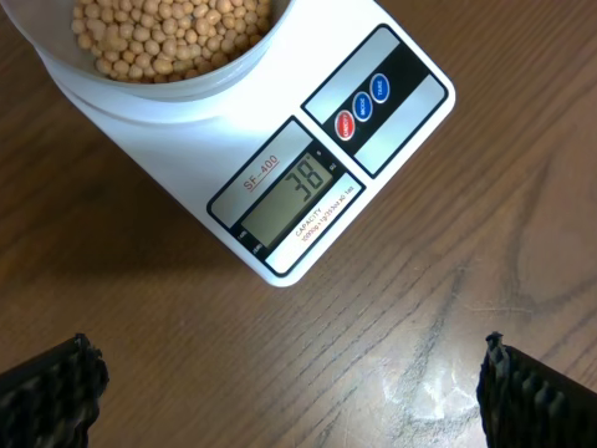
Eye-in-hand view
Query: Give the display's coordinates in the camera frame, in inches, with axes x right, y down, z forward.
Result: (0.2, -0.9, 8.4)
